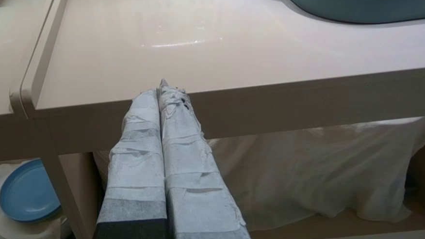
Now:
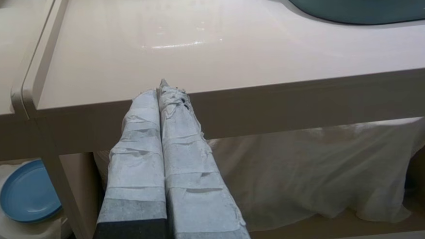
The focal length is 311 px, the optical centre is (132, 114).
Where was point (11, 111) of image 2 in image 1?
[10, 111]
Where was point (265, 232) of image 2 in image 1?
[265, 231]
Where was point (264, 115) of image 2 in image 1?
[265, 114]
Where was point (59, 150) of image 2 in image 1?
[59, 150]
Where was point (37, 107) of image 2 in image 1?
[36, 107]
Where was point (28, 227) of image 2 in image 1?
[27, 226]
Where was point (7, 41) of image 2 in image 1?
[5, 41]
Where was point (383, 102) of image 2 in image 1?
[384, 101]
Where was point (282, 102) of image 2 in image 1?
[283, 101]
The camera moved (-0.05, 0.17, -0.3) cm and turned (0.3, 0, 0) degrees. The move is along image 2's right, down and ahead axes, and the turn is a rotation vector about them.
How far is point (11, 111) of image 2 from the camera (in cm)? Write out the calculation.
Match in image 1: (10, 111)
Lens distortion: small
Corrected for the turn = (10, 111) rotated by (-0.3, 0, 0) degrees = (10, 113)
Parallax in y = 113 - 111 = 2 px, too small to triangulate
Depth by eye ≈ 42.3 cm
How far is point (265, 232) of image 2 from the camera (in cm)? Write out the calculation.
Match in image 1: (265, 231)
Lens distortion: small
Corrected for the turn = (265, 231) rotated by (-0.3, 0, 0) degrees = (265, 233)
Parallax in y = 233 - 232 = 1 px, too small to triangulate
Depth by eye ≈ 75.5 cm
